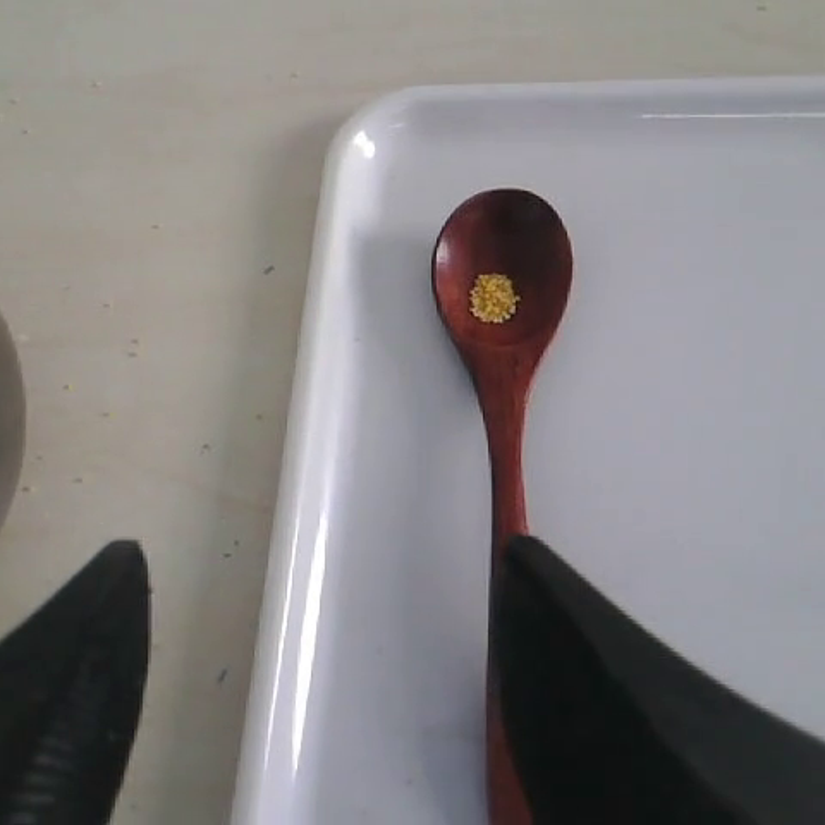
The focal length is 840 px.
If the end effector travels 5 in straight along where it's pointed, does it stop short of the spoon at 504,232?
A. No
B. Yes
B. Yes
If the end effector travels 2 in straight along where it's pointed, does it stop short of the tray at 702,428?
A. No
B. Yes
B. Yes
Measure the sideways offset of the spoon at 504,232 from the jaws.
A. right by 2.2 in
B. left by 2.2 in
A. right by 2.2 in
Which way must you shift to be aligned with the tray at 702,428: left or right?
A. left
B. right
B. right
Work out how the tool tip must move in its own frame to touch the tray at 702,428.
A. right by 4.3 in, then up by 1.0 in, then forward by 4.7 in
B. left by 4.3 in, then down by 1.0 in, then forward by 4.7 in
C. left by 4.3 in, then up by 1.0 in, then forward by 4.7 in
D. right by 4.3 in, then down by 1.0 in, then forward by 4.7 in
D. right by 4.3 in, then down by 1.0 in, then forward by 4.7 in
